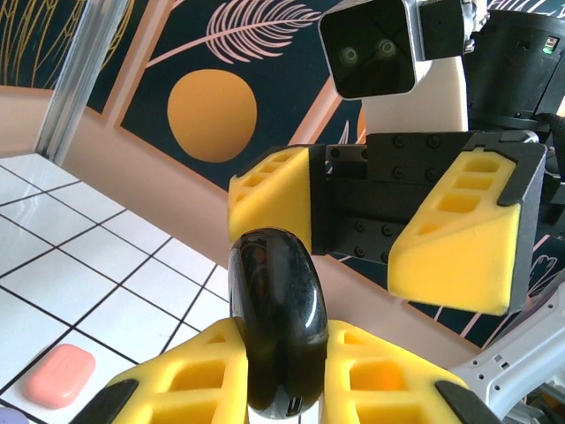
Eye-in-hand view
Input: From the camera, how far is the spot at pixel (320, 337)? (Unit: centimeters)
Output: It's roughly 7.5 cm from the lens.
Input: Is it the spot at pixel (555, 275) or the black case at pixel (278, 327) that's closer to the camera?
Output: The closer one is the black case at pixel (278, 327).
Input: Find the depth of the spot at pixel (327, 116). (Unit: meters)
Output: It's 0.654 m away.
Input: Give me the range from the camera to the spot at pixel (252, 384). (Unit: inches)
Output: Estimated at 2.9 in.
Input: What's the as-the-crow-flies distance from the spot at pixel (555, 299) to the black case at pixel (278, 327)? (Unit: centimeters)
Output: Just about 46.3 cm.
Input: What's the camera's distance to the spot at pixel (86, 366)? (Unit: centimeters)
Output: Looks like 33.8 cm.
